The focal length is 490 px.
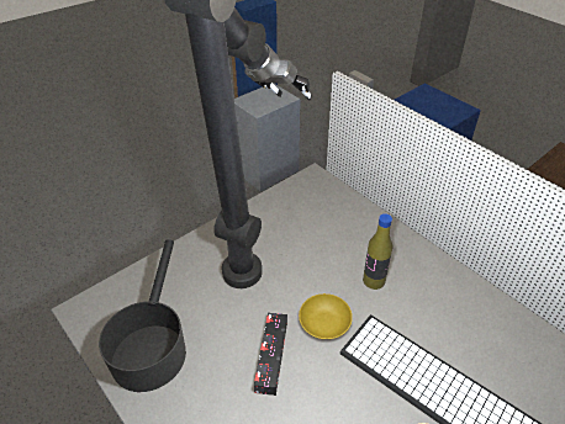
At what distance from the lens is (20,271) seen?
95.81 inches

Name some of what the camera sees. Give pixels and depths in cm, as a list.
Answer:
- pot (144, 339): 118.4 cm
- bottle (379, 254): 118.8 cm
- bowl (325, 316): 122.1 cm

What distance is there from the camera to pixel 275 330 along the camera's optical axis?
1.157 meters

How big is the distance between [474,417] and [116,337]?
798 millimetres

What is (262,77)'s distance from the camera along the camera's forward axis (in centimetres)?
111.9

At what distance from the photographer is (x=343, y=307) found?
3.994 feet

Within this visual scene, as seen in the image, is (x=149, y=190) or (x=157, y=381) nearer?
(x=157, y=381)

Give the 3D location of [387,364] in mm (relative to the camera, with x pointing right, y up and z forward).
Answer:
(238, -343, 1115)

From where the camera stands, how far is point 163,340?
118.0 cm

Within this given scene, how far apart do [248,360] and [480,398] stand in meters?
0.512

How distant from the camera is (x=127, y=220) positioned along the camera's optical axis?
2.678 metres

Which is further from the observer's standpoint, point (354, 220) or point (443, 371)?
point (354, 220)

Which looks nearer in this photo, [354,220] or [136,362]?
[136,362]

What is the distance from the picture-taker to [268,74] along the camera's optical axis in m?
1.114

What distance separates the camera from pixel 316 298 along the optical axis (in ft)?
4.046

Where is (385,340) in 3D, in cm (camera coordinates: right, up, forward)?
(24.1, -30.1, 115.4)

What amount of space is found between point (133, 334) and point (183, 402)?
0.215m

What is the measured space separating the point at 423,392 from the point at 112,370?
65.6 cm
